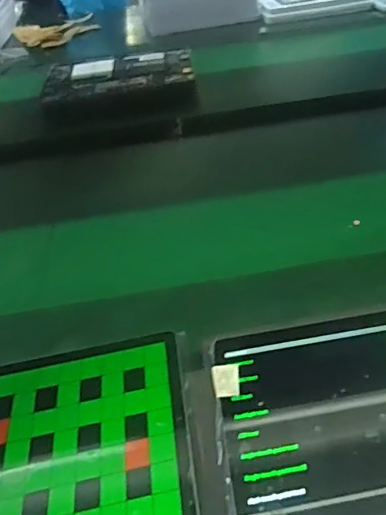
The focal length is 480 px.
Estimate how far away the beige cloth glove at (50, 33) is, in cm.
110.7
